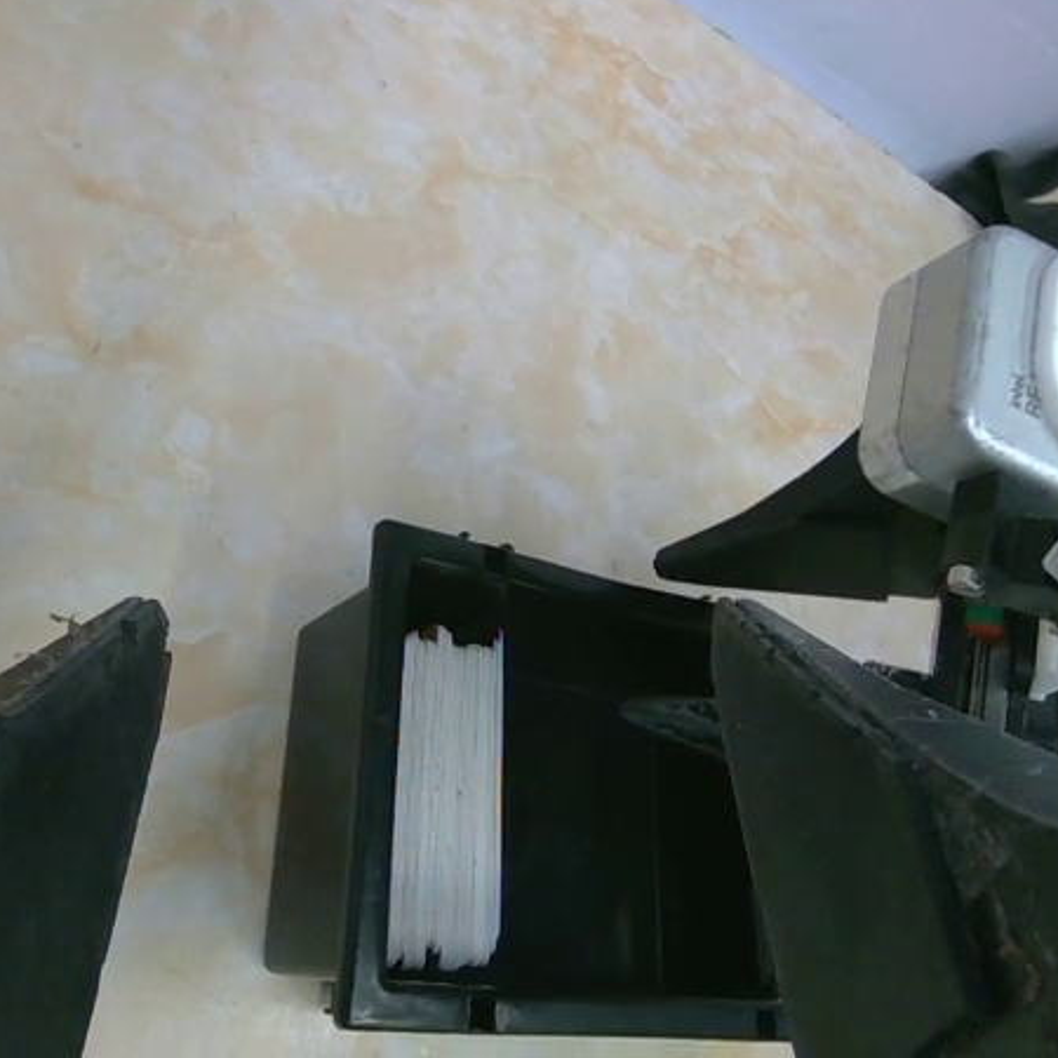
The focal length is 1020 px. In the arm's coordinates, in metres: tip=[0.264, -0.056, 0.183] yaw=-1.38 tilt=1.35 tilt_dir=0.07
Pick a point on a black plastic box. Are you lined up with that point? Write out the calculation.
Black plastic box: pixel (631, 951)
Spot straight below the gripper: (144, 795)
Offset right in the picture ~ 0.170 m
Offset up in the picture ~ -0.037 m
Picture right, in the arm's axes = (cos(yaw), sin(yaw)) = (cos(-1.38), sin(-1.38)) = (0.190, -0.982)
Picture up, in the arm's axes = (-sin(yaw), cos(yaw)) = (0.982, 0.190)
Move = offset right * picture right + offset up * picture up = 0.170 * (0.190, -0.982) + (-0.037) * (0.982, 0.190) = (-0.004, -0.174) m
Target = tip + move = (0.264, -0.056) + (-0.004, -0.174) = (0.260, -0.230) m
Distance to move = sqrt((-0.004)**2 + (-0.174)**2) = 0.174 m
Lined up (within 0.02 m)? 0.174 >= 0.02, so no
